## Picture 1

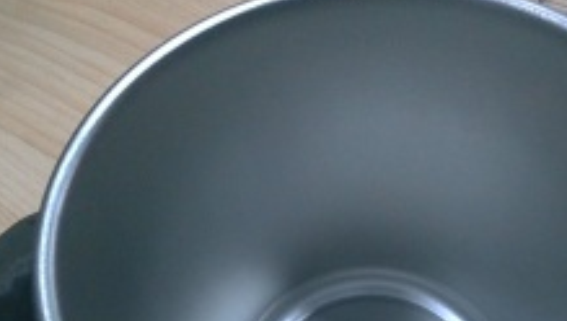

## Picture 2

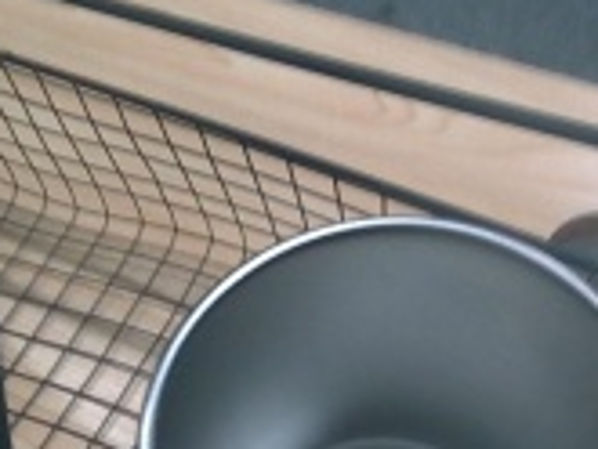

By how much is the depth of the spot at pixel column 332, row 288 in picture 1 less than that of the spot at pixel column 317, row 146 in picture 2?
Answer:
0.19 meters
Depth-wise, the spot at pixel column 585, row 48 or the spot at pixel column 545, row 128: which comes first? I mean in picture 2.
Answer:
The spot at pixel column 545, row 128
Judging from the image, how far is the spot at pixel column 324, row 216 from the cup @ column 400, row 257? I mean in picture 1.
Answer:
0.02 meters
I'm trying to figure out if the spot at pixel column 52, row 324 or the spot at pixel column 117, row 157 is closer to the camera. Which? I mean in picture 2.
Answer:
The spot at pixel column 52, row 324
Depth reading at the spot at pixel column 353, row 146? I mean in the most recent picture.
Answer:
0.31 meters
